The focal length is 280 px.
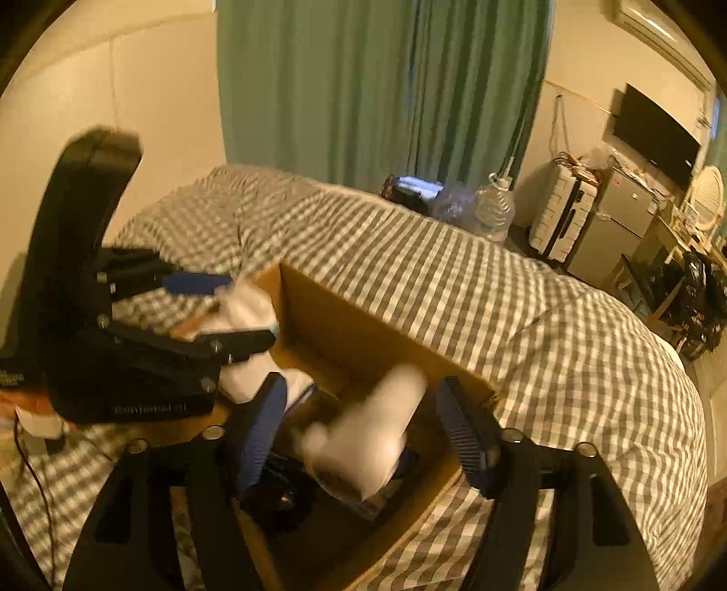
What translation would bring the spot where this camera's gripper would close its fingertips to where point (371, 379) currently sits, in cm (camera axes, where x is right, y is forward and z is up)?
(0.8, 12.7, -3.4)

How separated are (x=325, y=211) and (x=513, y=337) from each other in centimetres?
38.0

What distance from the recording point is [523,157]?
158.8cm

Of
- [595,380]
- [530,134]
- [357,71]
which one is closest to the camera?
[595,380]

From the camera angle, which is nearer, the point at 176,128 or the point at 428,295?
the point at 428,295

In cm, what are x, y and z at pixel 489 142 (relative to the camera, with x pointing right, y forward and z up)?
(94.6, 168.2, 121.0)

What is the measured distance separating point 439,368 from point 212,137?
91.8cm

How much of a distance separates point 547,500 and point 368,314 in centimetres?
21.2

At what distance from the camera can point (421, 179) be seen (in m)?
2.137

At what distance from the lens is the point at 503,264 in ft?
1.296

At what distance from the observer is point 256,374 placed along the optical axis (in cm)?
21.0

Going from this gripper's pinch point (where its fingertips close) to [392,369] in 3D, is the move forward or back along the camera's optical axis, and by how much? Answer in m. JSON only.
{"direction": "forward", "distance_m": 0.093}

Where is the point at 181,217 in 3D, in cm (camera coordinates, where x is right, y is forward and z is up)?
(-30.9, 39.2, 15.0)

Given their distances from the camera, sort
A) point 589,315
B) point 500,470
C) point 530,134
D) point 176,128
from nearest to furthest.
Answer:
point 500,470 < point 589,315 < point 176,128 < point 530,134

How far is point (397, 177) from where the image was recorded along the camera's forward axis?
207.2cm

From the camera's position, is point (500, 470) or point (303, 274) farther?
point (303, 274)

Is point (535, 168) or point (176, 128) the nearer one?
point (176, 128)

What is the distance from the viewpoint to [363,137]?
59.78 inches

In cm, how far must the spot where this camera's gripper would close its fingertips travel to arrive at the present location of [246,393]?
12.6

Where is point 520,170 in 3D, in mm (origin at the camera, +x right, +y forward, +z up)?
(1170, 1670, 992)

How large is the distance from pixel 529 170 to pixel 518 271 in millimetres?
1839

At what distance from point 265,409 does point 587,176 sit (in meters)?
1.873

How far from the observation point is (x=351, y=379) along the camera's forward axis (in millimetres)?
281

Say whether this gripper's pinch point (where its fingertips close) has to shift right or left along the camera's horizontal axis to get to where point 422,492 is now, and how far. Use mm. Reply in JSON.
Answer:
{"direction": "right", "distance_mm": 41}

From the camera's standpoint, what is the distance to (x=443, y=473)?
0.156m

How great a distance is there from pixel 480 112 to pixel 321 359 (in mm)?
2098

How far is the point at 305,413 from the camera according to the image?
256 millimetres
